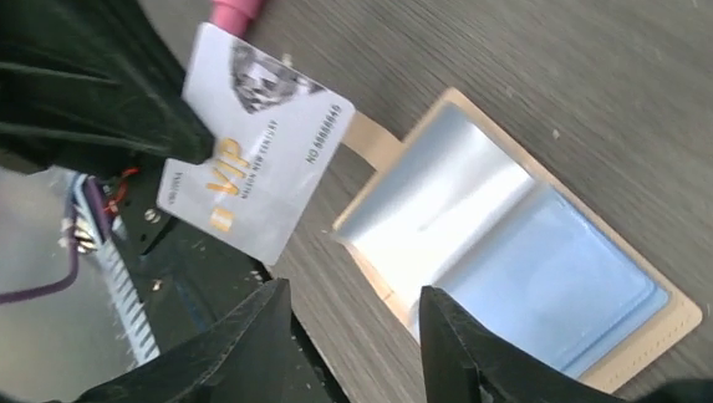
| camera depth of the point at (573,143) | 250 millimeters |
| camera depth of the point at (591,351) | 217 millimeters |
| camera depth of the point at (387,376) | 276 millimeters |
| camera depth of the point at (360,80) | 334 millimeters |
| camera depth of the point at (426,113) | 301 millimeters |
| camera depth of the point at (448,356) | 101 millimeters |
